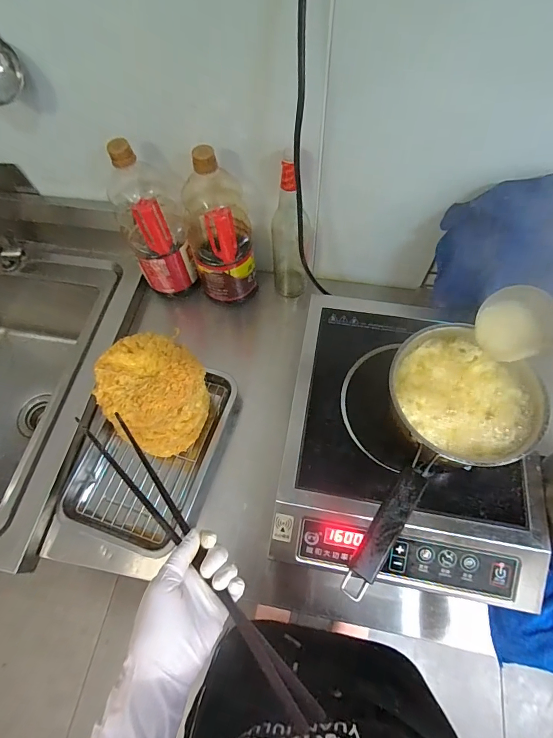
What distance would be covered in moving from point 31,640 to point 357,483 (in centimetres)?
132.6

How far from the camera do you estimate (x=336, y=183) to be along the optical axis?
0.600 meters

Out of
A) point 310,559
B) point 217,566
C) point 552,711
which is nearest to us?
point 217,566

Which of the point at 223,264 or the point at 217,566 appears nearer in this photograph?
the point at 217,566

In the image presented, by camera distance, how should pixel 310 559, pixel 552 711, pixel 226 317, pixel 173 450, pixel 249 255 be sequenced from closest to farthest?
pixel 310 559 → pixel 173 450 → pixel 249 255 → pixel 226 317 → pixel 552 711

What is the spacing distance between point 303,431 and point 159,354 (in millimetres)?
236

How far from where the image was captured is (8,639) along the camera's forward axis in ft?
3.865

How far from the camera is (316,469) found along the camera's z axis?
523 mm

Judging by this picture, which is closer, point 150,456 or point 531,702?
point 150,456

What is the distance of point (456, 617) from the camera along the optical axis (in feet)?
2.695

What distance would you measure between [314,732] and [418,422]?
31.2 centimetres

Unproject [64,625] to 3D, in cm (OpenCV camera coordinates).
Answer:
(-69.9, 84.3, 123.4)

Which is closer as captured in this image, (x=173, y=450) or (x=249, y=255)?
(x=173, y=450)

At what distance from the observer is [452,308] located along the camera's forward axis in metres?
0.676

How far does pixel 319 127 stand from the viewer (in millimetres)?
535

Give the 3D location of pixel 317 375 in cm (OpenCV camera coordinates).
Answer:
(6.4, 1.1, 58.6)

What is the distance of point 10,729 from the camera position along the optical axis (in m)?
1.141

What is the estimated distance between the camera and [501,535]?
1.560ft

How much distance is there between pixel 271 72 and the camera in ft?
1.612

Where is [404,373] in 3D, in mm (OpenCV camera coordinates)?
(170, 6, 497)

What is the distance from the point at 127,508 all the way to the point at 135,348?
25.9cm

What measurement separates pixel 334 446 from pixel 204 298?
44.5 centimetres

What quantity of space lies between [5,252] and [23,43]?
16.02 inches
